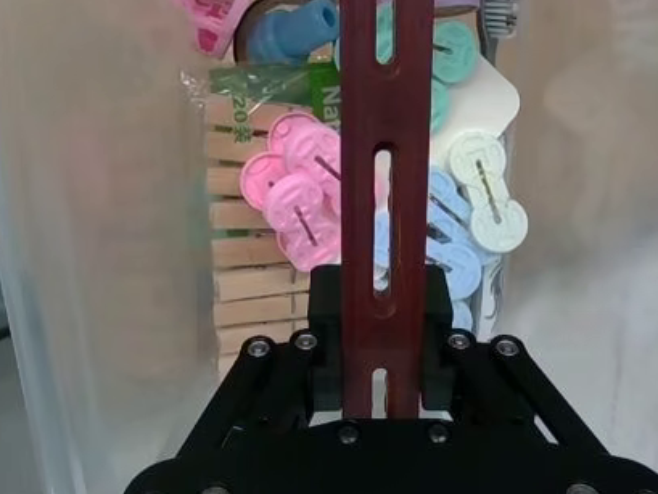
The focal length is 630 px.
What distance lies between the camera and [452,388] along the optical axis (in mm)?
152

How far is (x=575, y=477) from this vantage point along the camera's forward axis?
0.112m

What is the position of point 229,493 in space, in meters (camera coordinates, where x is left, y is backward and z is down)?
(0.017, -0.113, 0.043)

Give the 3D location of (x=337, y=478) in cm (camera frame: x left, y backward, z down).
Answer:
(-0.1, -11.4, 4.1)

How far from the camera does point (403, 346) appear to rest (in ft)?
0.503

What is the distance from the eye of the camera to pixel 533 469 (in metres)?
0.114

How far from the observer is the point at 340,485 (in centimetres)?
11.3

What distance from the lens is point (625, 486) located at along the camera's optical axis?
0.110 m

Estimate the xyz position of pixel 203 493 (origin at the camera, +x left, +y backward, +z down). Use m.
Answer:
(0.022, -0.113, 0.043)

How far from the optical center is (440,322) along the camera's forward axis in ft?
0.513

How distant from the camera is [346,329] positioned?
153 millimetres

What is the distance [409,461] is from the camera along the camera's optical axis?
117 mm
